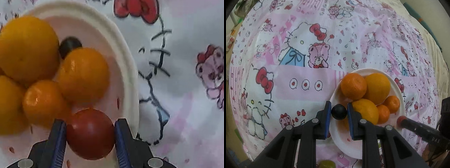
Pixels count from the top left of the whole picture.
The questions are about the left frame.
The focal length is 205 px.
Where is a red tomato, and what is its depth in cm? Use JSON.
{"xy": [90, 133], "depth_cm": 11.3}
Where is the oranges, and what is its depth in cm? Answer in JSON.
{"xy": [29, 49], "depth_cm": 16.6}
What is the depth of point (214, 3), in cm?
11.6
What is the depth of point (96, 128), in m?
0.114
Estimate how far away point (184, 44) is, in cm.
12.8
